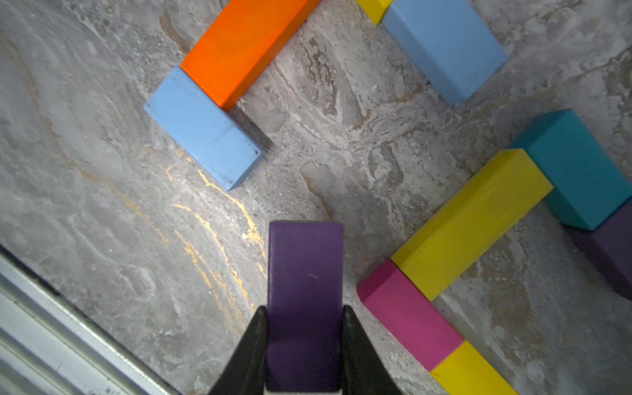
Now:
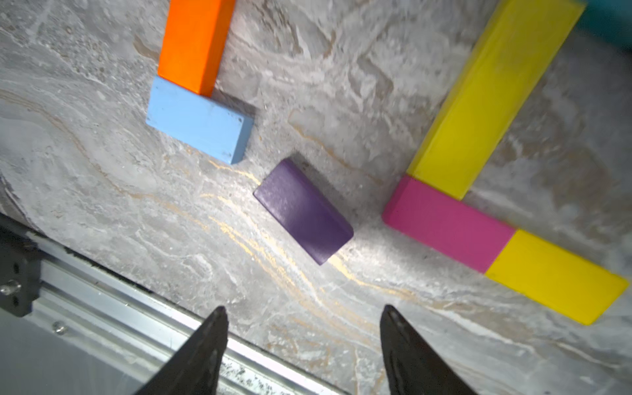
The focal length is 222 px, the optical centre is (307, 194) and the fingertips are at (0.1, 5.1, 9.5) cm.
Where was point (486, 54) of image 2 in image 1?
[484, 191]
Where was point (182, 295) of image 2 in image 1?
[102, 309]
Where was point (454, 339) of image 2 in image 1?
out of view
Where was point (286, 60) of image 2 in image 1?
[319, 114]
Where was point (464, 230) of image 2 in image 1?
[426, 328]
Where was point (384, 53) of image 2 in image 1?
[404, 149]
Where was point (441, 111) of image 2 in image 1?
[434, 218]
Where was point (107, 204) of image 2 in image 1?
[40, 170]
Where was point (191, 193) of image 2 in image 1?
[163, 198]
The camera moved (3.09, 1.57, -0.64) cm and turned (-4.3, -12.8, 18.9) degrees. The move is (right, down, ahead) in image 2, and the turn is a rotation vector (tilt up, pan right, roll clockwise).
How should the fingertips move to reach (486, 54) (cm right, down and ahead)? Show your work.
Same point in image 1: (484, 191)
Lens distortion: small
Without the rotation = (484, 191) rotated by (4.3, 12.8, -18.9) degrees = (570, 90)
Shift in x = 570 - 486 = 84 px
Pixels from centre = 570 - 307 = 263 px
Depth = (focal length * move right - pixels from centre * move ahead) / shift = (222 * 3.09 - 263 * (-0.64)) / 84 = (685.98 - (-168.32)) / 84 = 854.3 / 84 = 10.2 cm
Right of the camera: about 8.3 cm
Down from the camera: about -6.0 cm
Offset = (right, down, depth) - fingertips = (8.3, -6.0, 10.2) - (0.1, 5.1, 9.5) = (8.2, -11.1, 0.7) cm
Between the fingers? no
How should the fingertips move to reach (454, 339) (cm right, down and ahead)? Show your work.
Same point in image 1: out of view, so can't triangulate
Estimated depth: about 15.1 cm
Right of the camera: about 10.0 cm
Down from the camera: about 9.3 cm
Offset = (right, down, depth) - fingertips = (10.0, 9.3, 15.1) - (0.1, 5.1, 9.5) = (9.9, 4.2, 5.6) cm
Between the fingers? no
